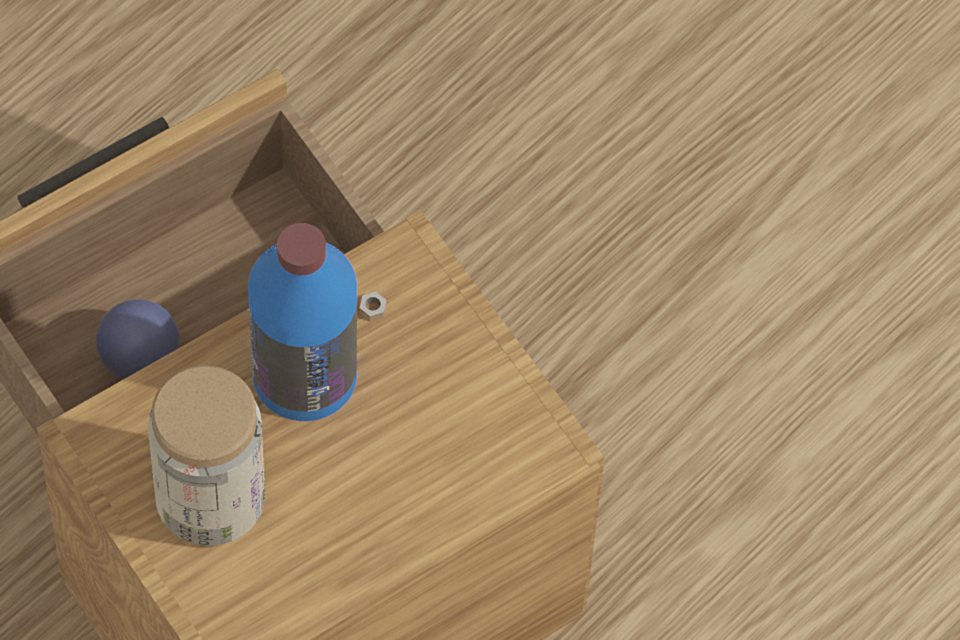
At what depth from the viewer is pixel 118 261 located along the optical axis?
2.85 meters

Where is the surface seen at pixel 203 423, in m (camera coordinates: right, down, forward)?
(-0.170, 0.064, 2.521)

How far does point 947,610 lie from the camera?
2886 mm

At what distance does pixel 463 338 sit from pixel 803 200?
431 mm

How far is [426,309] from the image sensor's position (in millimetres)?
2708

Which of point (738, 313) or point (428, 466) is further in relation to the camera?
point (738, 313)

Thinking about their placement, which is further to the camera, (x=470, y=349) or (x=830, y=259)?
(x=830, y=259)

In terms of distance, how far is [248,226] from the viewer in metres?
2.86

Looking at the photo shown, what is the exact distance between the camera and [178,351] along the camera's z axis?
105.86 inches

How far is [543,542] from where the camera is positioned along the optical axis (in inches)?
106.70

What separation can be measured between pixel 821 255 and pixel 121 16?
558 millimetres

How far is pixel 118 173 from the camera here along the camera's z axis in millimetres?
2765

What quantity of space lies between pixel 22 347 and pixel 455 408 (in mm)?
332

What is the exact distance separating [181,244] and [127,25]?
294mm

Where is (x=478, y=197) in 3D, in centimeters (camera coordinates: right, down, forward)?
(-0.1, -9.0, 302.8)

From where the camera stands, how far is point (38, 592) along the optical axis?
287.4 centimetres

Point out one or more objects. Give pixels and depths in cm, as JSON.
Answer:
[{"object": "jar", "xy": [207, 455], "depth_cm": 251.1}, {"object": "ball", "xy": [135, 336], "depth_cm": 275.9}]

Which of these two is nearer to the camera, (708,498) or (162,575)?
(162,575)
